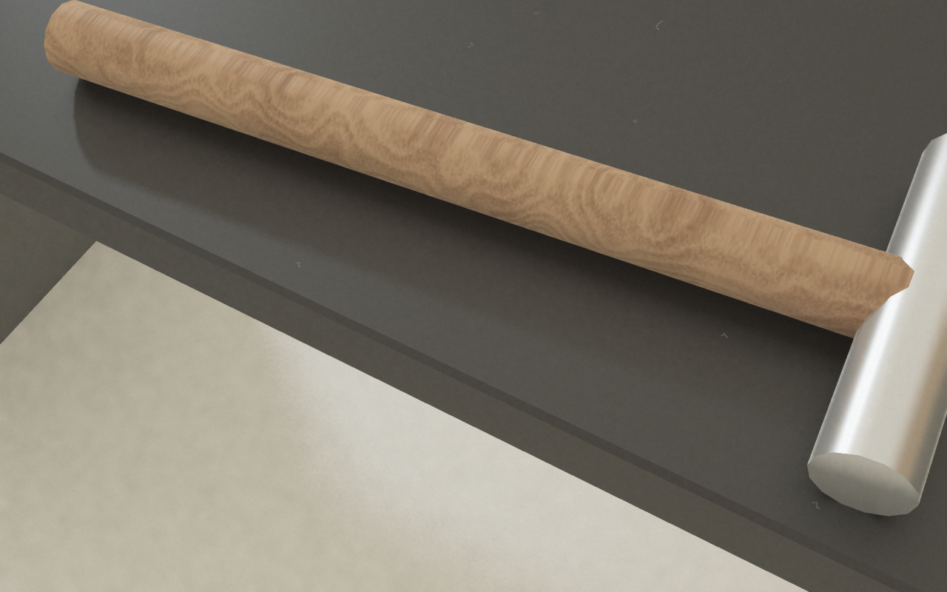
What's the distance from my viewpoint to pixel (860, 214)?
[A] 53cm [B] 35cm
[B] 35cm
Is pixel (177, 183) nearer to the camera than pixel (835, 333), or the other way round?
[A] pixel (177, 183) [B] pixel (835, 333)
[B] pixel (835, 333)
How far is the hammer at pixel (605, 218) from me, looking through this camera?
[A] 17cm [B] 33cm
[B] 33cm
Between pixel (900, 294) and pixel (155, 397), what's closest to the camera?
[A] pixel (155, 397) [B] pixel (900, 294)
[B] pixel (900, 294)
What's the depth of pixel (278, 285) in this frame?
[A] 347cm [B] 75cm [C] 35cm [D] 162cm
[C] 35cm
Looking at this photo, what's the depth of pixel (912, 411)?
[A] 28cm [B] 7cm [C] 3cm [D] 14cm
[A] 28cm
